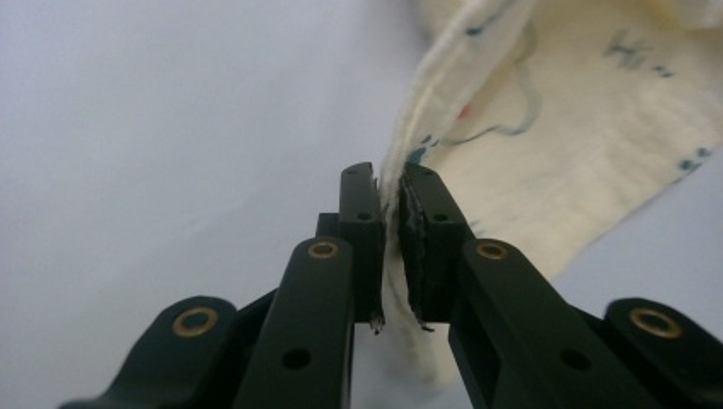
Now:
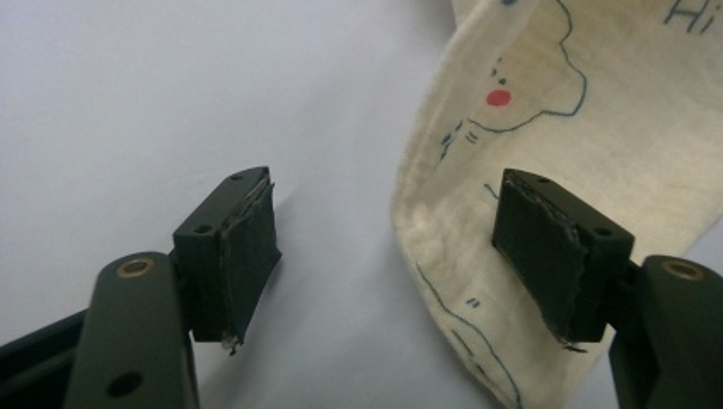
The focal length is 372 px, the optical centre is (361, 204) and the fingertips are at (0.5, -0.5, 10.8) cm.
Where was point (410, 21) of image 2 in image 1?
[393, 47]
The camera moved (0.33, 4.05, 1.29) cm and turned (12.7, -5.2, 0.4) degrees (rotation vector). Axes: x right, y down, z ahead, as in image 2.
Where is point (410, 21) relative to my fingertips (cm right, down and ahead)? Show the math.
Same point in image 1: (393, 47)
Lens distortion: small
Corrected for the turn = (393, 47) rotated by (-12.7, 5.2, -0.4) degrees = (424, 136)
Disparity in y = 136 - 21 = 115 px
Pixels from centre = 136 - 204 = -68 px
Depth = (focal length * move down - pixels from centre * move ahead) / disparity = (372 * 4.05 - (-68) * 1.29) / 115 = (1506.6 - (-87.72)) / 115 = 1594.32 / 115 = 13.9 cm
Right of the camera = (x - centre x) * depth / focal length = (410 - 361) * 13.9 / 372 = 1.8 cm
Down from the camera = (y - centre y) * depth / focal length = (21 - 204) * 13.9 / 372 = -6.8 cm
Offset = (right, down, depth) - fingertips = (1.8, -6.8, 13.9) - (0.5, -0.5, 10.8) = (1.3, -6.3, 3.1) cm
Between the fingers? no
